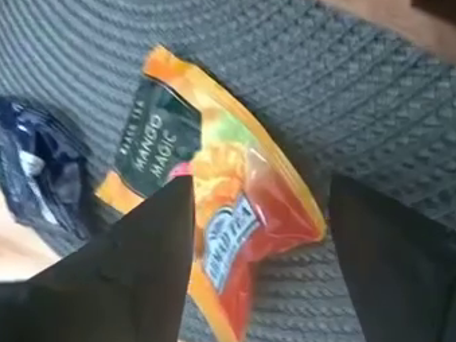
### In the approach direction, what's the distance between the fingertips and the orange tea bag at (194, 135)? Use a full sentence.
Along the gripper's pointing direction, the orange tea bag at (194, 135) lies ahead of the fingertips by 29 mm.

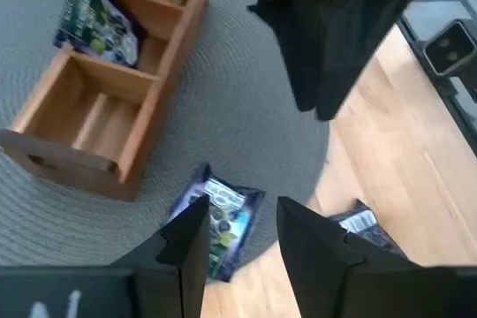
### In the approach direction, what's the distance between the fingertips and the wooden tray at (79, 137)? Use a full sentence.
Along the gripper's pointing direction, the wooden tray at (79, 137) lies ahead of the fingertips by 121 mm.

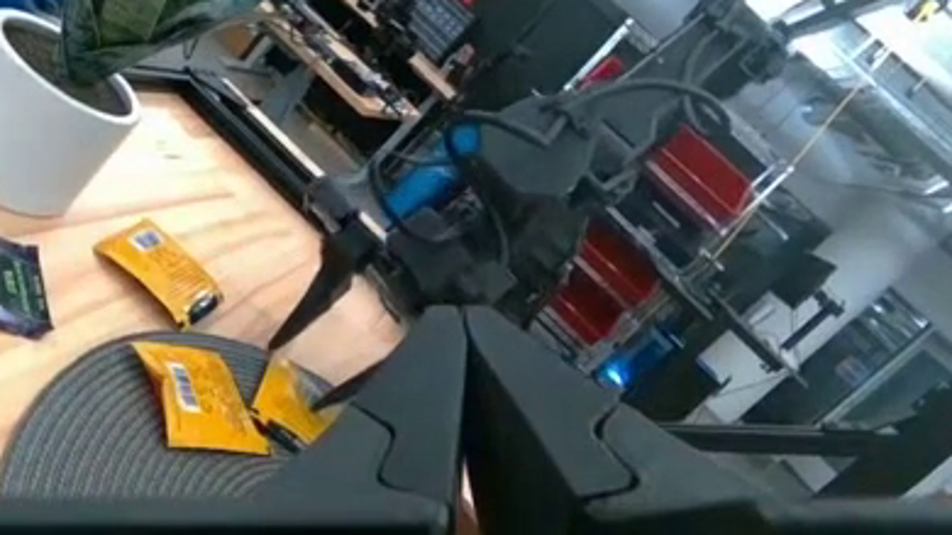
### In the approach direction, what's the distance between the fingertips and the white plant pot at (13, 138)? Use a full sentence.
Along the gripper's pointing direction, the white plant pot at (13, 138) lies ahead of the fingertips by 300 mm.

